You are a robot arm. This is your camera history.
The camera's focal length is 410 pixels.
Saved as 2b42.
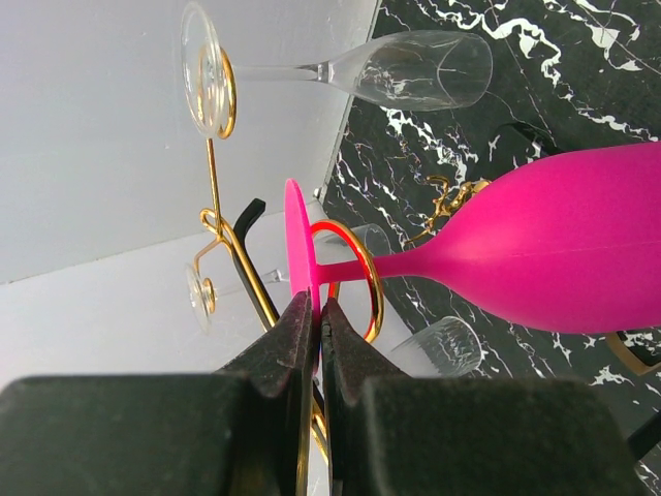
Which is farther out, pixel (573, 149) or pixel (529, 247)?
Pixel (573, 149).
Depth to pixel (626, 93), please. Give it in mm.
~291 millimeters.
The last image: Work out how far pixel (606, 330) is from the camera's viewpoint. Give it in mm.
~150 millimeters.
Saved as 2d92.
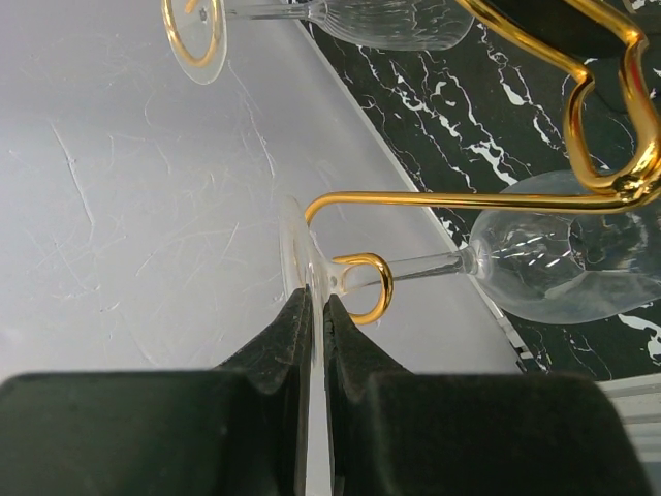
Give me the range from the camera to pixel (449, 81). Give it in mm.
~408 millimeters.
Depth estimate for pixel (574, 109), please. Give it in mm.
~114 millimeters.
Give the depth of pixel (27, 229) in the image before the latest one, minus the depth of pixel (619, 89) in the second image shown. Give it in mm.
217 millimeters.
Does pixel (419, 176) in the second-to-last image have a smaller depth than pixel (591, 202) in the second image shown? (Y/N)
N.
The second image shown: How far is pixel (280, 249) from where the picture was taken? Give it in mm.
~410 millimeters.
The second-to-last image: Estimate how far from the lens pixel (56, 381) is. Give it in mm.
~33 millimeters.
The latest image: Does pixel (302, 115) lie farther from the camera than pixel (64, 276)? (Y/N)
Y.
